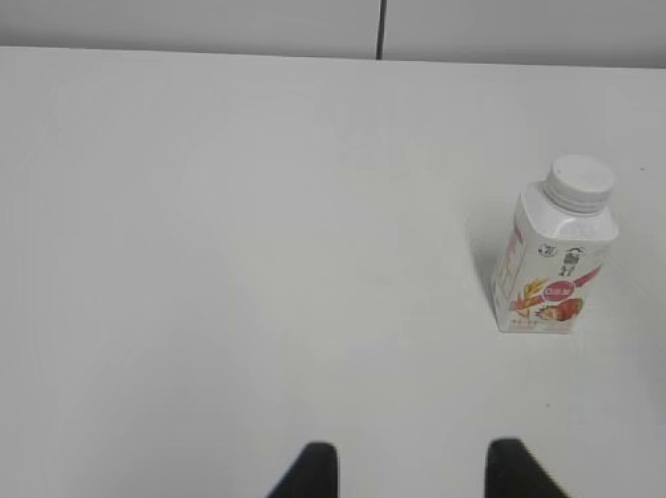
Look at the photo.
How broad is the bottle in centimeters? A rough figure will do. Answer: 5
how long is the bottle actually, not in the image
Give it in centimeters. A rough figure will do. Answer: 11
Estimate depth: the bottle. Give it in centimeters. A rough figure will do. Answer: 35
